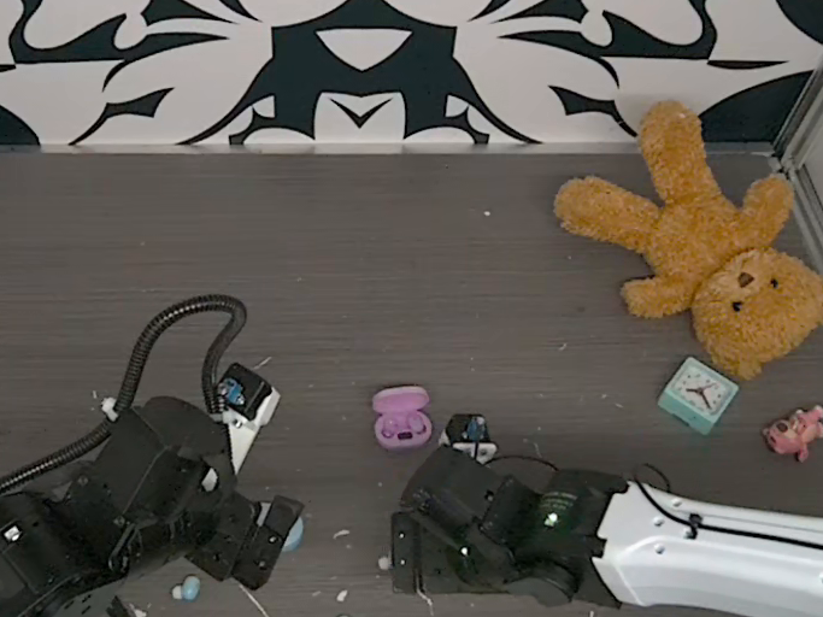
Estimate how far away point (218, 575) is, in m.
0.663
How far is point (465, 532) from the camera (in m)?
0.664
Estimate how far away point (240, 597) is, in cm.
86.8
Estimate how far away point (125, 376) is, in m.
0.555
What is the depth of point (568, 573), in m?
0.595
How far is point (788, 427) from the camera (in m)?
0.951
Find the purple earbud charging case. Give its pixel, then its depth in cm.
(400, 410), 98.4 cm
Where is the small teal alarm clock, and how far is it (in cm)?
(698, 394), 98.6 cm
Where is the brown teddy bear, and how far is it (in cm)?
(756, 303), 98.3 cm
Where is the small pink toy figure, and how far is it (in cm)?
(793, 433), 94.8 cm
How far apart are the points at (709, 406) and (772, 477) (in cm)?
9.6
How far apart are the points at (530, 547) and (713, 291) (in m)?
0.512
